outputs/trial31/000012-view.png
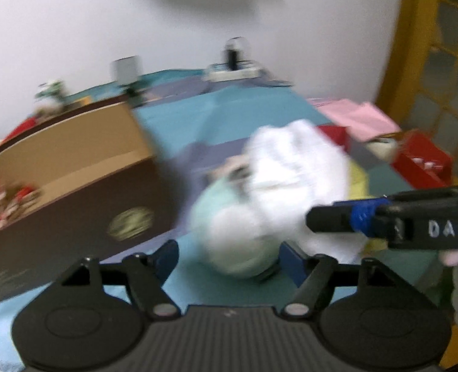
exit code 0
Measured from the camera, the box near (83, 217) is 17.7cm away.
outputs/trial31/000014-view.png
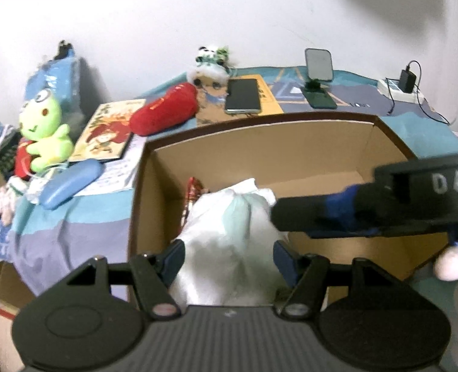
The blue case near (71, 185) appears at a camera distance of 35.0cm.
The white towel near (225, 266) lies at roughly 18.1cm from the camera.
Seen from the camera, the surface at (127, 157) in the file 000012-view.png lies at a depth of 36.4cm.
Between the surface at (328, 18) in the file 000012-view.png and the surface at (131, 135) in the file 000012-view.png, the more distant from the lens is the surface at (328, 18) in the file 000012-view.png.
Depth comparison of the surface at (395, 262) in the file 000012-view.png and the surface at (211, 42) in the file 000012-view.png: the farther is the surface at (211, 42) in the file 000012-view.png.
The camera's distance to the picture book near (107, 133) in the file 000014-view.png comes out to 44.1cm.
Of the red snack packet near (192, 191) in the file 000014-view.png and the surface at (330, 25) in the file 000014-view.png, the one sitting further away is the surface at (330, 25) in the file 000014-view.png.
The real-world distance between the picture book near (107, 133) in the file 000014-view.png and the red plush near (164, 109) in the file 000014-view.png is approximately 14.8cm.
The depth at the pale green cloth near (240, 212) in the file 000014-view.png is 20.9cm.
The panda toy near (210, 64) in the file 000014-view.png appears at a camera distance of 48.4cm.
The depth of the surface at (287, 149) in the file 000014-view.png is 29.4cm.
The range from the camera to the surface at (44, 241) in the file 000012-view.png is 16.0cm.
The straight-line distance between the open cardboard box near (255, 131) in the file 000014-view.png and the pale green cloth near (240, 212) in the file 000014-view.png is 11.0cm.
